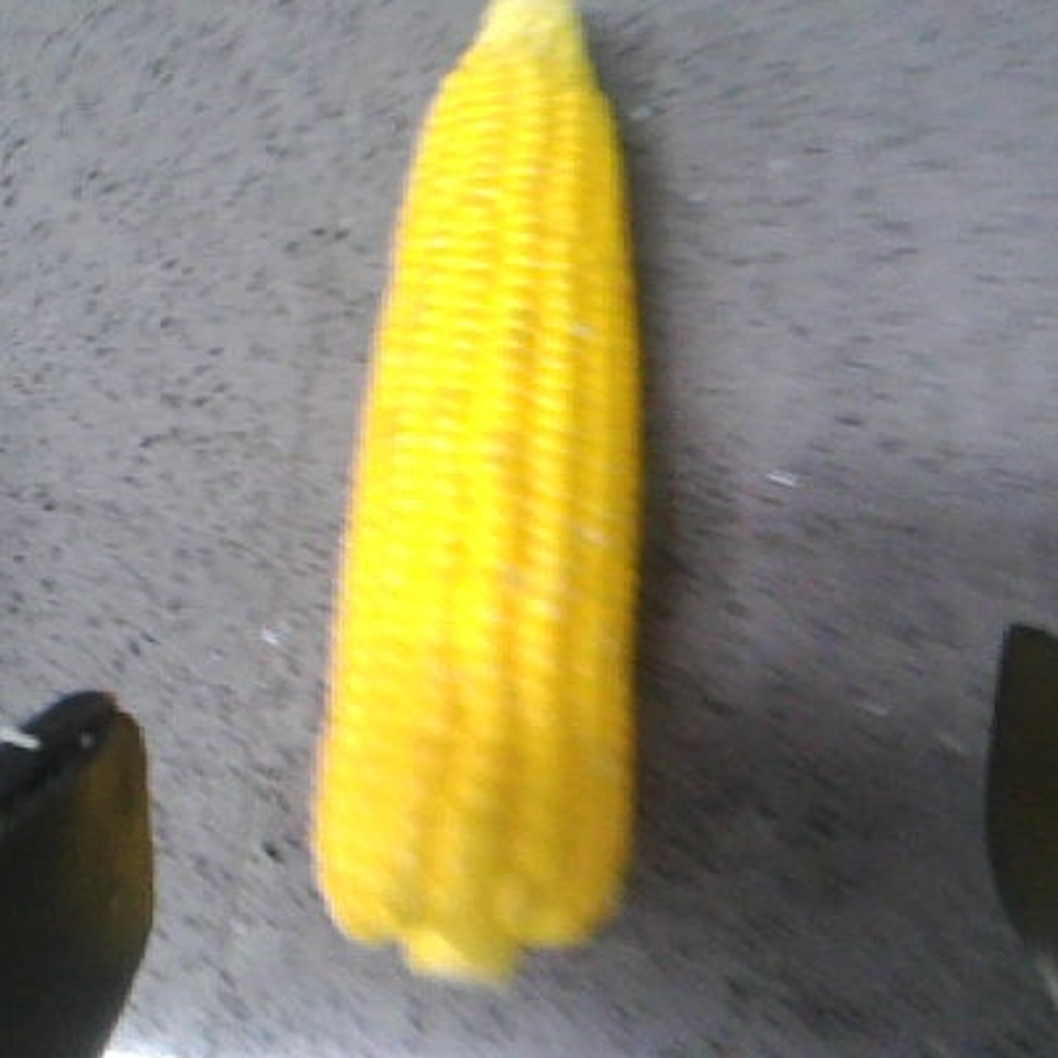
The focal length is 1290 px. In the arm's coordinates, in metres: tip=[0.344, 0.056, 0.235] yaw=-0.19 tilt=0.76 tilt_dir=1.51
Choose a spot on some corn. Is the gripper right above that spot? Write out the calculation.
Corn: pixel (475, 748)
Going straight down, the gripper lands at: (670, 867)
Gap right in the image ~ -0.024 m
Gap up in the image ~ 0.013 m
Image right, in the arm's axes = (cos(yaw), sin(yaw)) = (cos(-0.19), sin(-0.19)) = (0.982, -0.189)
Image up, in the arm's axes = (-sin(yaw), cos(yaw)) = (0.189, 0.982)
Move = gap right * image right + gap up * image up = -0.024 * (0.982, -0.189) + 0.013 * (0.189, 0.982) = (-0.021, 0.017) m
Target = tip + move = (0.344, 0.056) + (-0.021, 0.017) = (0.323, 0.073) m
Distance to move = sqrt((-0.021)**2 + 0.017**2) = 0.027 m
Lined up (within 0.02 m)? 0.027 >= 0.02, so no
